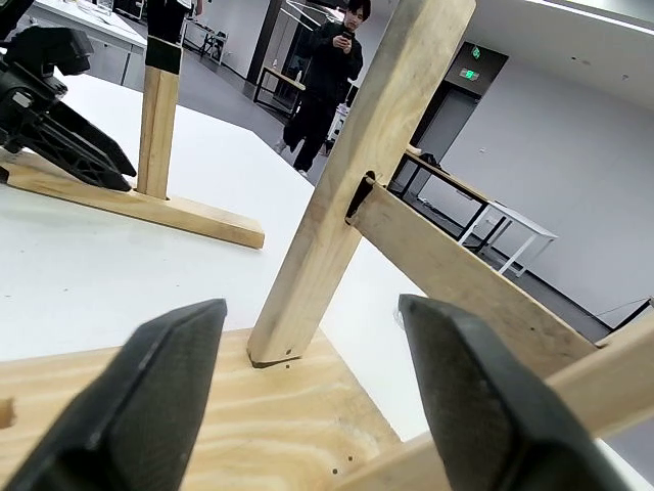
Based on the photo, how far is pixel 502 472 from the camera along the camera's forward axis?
0.06 m

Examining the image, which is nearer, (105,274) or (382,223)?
(382,223)

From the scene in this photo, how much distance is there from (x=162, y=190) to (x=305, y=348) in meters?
0.20

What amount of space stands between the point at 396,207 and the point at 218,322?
10.0 centimetres

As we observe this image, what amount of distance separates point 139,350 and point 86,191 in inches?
10.56

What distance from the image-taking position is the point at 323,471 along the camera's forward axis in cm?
16.5

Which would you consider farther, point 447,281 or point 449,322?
point 447,281

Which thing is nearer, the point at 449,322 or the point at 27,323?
the point at 449,322

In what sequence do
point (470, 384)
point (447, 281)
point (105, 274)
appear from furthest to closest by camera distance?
point (105, 274) → point (447, 281) → point (470, 384)

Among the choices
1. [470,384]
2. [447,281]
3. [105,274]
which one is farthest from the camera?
[105,274]

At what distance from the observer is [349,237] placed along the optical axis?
0.588 feet

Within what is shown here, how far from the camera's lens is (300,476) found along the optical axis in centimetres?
15.9

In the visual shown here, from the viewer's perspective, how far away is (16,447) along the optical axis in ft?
0.41

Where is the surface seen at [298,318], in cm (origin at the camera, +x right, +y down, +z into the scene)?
(-1.6, 3.1, 19.3)

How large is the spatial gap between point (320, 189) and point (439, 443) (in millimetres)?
124

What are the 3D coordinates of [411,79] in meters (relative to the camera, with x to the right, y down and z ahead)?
(0.042, -0.090, 0.148)

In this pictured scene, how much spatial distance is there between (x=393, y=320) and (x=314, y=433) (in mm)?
173

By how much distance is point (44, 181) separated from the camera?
24.8 centimetres

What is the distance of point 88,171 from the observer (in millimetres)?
253

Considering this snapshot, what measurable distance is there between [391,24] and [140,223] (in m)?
0.25

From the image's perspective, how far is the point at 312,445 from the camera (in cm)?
17.4

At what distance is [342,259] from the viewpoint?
0.19 metres

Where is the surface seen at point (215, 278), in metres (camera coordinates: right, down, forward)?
(-0.092, 0.008, 0.262)
